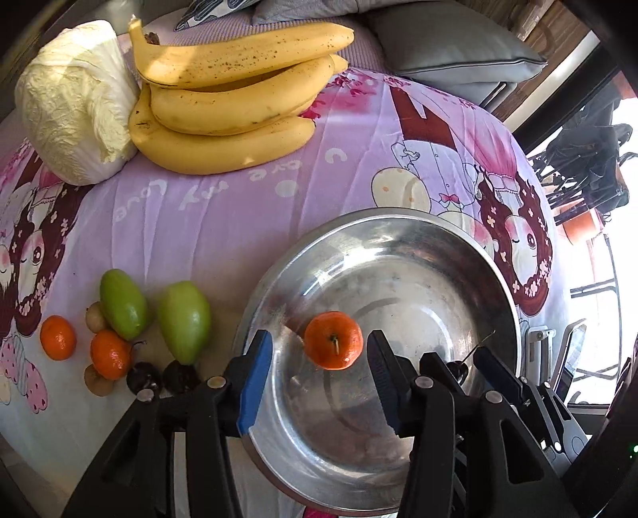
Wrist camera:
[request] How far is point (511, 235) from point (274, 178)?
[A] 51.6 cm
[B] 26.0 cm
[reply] [B]
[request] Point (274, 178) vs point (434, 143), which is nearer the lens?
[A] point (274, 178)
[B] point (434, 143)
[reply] [A]
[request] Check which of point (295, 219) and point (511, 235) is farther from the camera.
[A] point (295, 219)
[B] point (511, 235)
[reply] [B]
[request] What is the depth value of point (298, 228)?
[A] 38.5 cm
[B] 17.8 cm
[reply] [B]
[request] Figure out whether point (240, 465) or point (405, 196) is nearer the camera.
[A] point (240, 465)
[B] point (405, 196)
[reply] [A]
